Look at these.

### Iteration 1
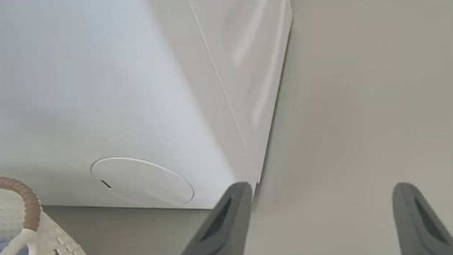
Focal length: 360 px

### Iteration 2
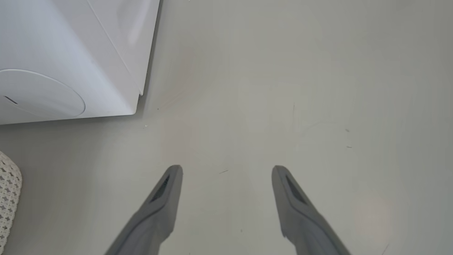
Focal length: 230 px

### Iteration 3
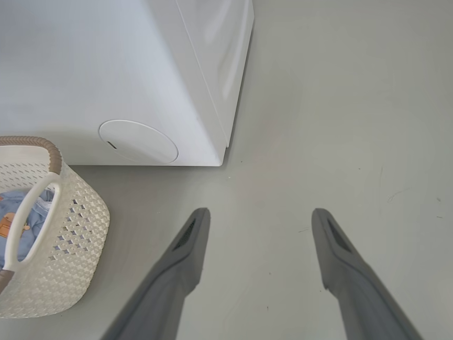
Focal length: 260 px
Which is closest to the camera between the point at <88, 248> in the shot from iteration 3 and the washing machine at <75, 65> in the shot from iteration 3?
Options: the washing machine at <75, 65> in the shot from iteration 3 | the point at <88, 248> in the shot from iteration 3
the washing machine at <75, 65> in the shot from iteration 3
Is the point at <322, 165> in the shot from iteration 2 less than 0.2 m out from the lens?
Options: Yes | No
No
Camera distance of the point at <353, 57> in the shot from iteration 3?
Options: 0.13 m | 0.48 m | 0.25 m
0.48 m
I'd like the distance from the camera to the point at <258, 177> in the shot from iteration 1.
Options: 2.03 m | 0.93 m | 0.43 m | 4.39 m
0.43 m
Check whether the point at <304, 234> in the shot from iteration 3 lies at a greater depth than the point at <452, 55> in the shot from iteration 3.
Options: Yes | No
No
